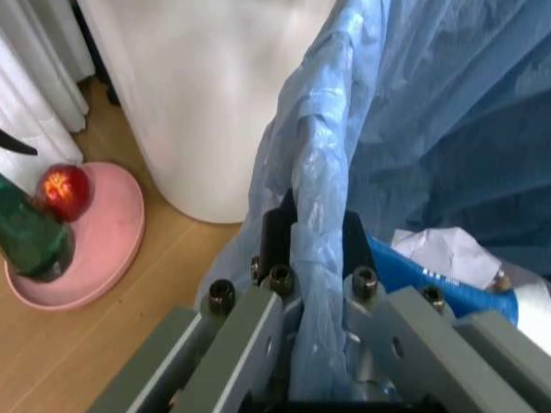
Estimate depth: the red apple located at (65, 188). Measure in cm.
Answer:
48.6 cm
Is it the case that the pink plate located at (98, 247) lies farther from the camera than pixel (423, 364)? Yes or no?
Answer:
yes
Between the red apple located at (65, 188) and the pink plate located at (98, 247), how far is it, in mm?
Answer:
88 mm
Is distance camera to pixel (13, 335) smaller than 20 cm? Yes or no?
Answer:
no
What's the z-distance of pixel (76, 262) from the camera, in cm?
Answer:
50.2 cm
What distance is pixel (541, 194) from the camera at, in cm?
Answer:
20.2 cm
